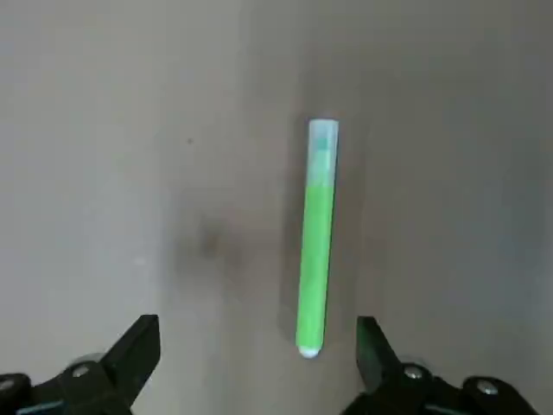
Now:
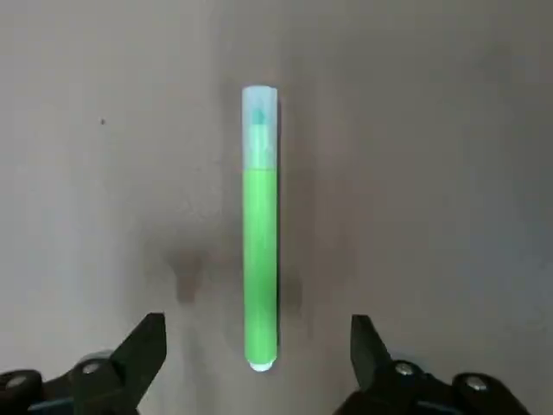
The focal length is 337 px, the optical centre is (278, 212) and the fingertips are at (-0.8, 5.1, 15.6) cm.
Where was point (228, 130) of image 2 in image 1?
[295, 153]
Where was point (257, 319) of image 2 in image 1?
[308, 310]
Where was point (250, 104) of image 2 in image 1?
[315, 133]
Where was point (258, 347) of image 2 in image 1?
[308, 334]
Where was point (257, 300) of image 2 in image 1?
[309, 294]
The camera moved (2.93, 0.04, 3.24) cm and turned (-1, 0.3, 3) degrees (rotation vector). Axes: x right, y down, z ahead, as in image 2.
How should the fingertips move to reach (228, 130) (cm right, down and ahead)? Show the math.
Same point in image 1: (295, 153)
Lens distortion: small
Without the rotation = (295, 153) rotated by (1, -0.3, -3) degrees = (290, 146)
Parallax in x = 290 - 228 = 62 px
Pixels from centre = 290 - 278 = 12 px
Depth = (focal length * move right - pixels from centre * move ahead) / parallax = (337 * 2.93 - 12 * 3.24) / 62 = (987.41 - 38.88) / 62 = 948.53 / 62 = 15.3 cm
Right of the camera = (x - centre x) * depth / focal length = (228 - 278) * 15.3 / 337 = -2.3 cm
Down from the camera = (y - centre y) * depth / focal length = (130 - 212) * 15.3 / 337 = -3.7 cm
Offset = (right, down, depth) - fingertips = (-2.3, -3.7, 15.3) - (-0.8, 5.1, 15.6) = (-1.5, -8.8, -0.3) cm
Between the fingers? no
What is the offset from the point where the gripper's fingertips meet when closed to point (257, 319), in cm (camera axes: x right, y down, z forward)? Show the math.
Same point in image 1: (308, 310)
Lens distortion: small
Without the rotation = (308, 310) rotated by (1, -0.3, -3) degrees = (311, 302)
Parallax in x = 311 - 257 = 54 px
Pixels from centre = 311 - 278 = 33 px
Depth = (focal length * move right - pixels from centre * move ahead) / parallax = (337 * 2.93 - 33 * 3.24) / 54 = (987.41 - 106.92) / 54 = 880.49 / 54 = 16.3 cm
Right of the camera = (x - centre x) * depth / focal length = (257 - 278) * 16.3 / 337 = -1.0 cm
Down from the camera = (y - centre y) * depth / focal length = (319 - 212) * 16.3 / 337 = 5.2 cm
Offset = (right, down, depth) - fingertips = (-1.0, 5.2, 16.3) - (-0.8, 5.1, 15.6) = (-0.2, 0.1, 0.7) cm
Between the fingers? maybe
